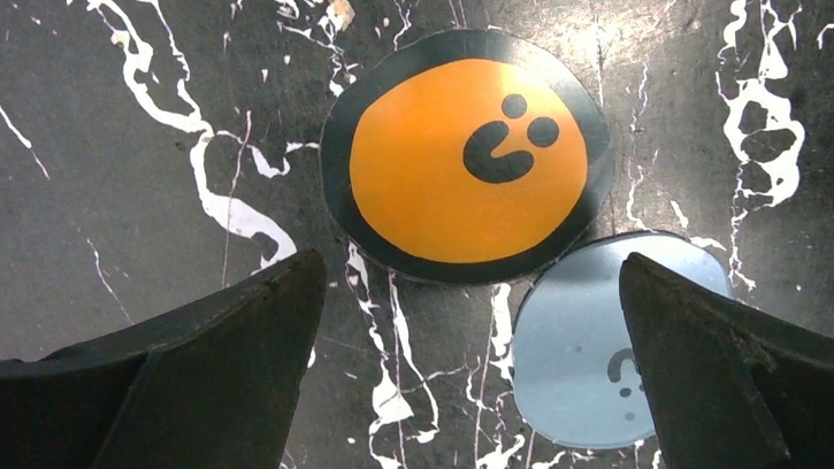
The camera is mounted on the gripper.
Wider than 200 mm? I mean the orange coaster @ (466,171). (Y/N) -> N
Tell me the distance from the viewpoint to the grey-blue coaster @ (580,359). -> 181 mm
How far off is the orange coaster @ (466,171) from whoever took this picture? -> 159 mm
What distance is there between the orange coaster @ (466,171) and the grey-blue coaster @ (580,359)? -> 81 mm
